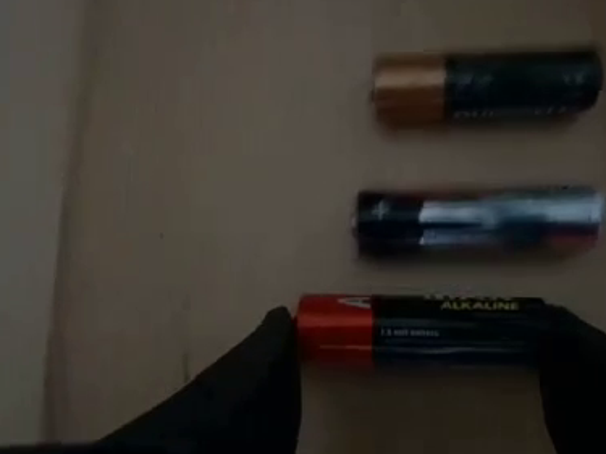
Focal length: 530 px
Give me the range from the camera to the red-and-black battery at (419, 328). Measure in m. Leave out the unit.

0.097

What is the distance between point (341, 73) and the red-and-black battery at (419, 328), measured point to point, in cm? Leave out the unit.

6.1

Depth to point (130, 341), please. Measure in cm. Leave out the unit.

11.6

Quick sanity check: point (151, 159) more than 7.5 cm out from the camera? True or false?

True.

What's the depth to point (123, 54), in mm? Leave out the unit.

131

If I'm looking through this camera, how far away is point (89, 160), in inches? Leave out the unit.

5.0

